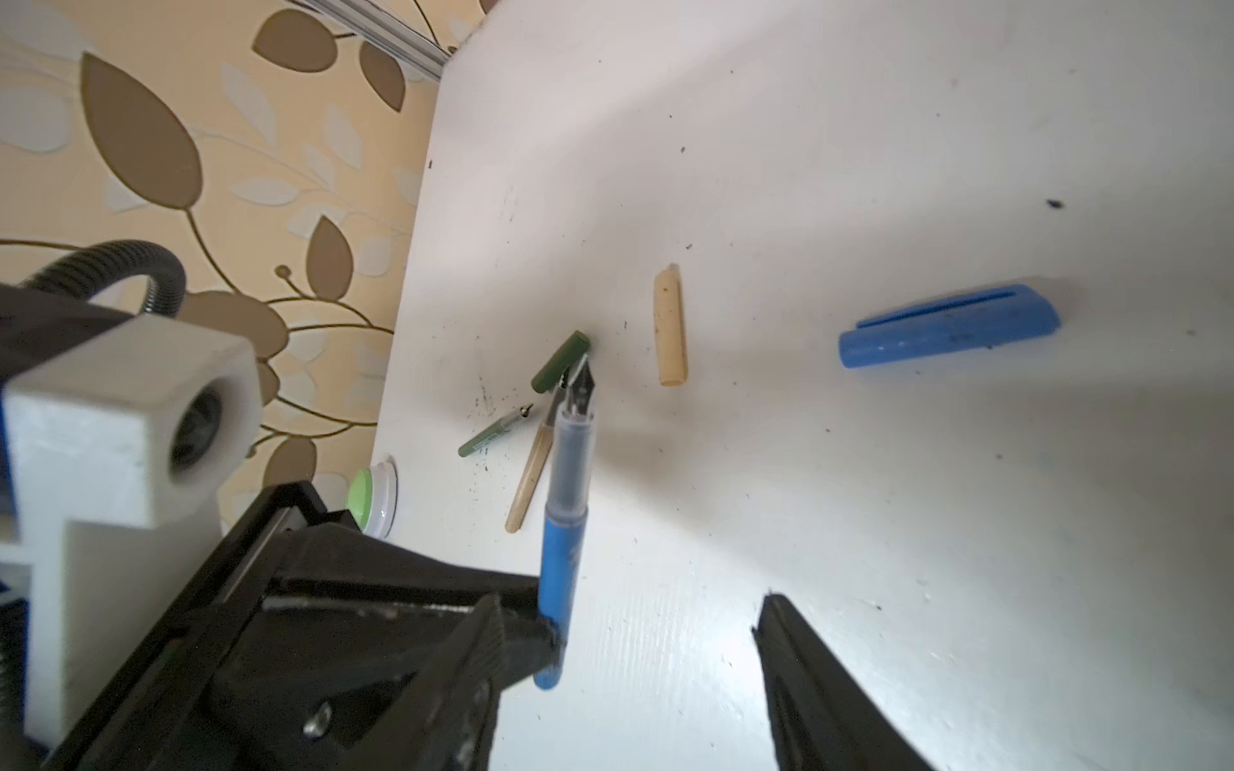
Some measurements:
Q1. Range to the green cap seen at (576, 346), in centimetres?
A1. 28.3 centimetres

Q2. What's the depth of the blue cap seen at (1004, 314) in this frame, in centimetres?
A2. 12.7 centimetres

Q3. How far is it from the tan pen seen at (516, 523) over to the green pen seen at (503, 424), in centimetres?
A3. 7.0 centimetres

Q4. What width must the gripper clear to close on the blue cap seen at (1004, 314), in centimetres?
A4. 1.7 centimetres

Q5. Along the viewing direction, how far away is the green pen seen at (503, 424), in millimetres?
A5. 335 millimetres

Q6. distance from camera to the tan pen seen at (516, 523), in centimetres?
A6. 31.0 centimetres

